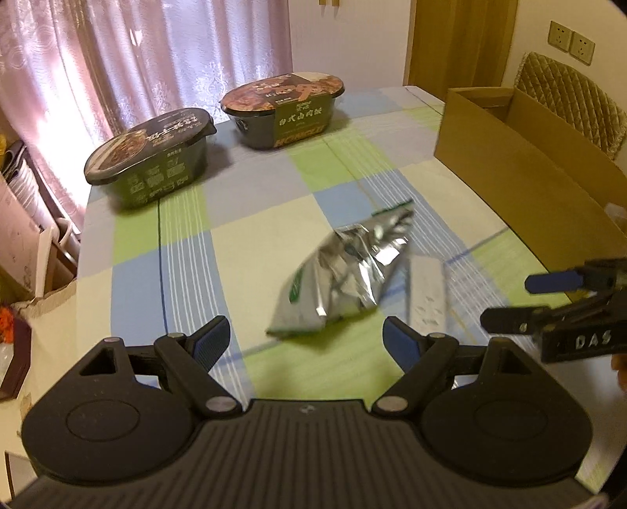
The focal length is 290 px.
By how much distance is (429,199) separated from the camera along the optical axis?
15.40 inches

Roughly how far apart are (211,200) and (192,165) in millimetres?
61

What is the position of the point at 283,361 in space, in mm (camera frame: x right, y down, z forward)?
(-25, 102, 263)

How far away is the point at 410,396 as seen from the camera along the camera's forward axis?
0.063m

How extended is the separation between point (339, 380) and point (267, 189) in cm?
27.5

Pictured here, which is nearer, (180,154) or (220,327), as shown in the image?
(220,327)

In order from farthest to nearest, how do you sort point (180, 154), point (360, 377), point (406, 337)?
point (180, 154), point (360, 377), point (406, 337)

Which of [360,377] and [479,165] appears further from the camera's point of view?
[479,165]

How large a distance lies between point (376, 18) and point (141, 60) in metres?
0.873

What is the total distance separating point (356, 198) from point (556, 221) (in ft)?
0.924

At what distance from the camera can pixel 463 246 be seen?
0.339 m

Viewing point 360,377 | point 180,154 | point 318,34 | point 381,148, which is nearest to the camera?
point 360,377

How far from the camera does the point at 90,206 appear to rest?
40.6 centimetres

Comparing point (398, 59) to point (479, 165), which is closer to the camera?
point (479, 165)

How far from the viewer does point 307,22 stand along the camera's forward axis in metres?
0.996

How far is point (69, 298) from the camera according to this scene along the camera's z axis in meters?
0.591

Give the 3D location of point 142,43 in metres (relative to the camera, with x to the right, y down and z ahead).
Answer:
(-0.643, -0.806, 0.769)

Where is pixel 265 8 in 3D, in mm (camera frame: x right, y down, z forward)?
(-200, -1090, 954)

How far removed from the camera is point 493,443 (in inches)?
1.68

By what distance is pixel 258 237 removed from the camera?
1.164 ft

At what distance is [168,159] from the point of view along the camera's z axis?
353 mm

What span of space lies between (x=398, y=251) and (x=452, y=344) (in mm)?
206

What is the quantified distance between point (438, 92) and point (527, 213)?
0.660m
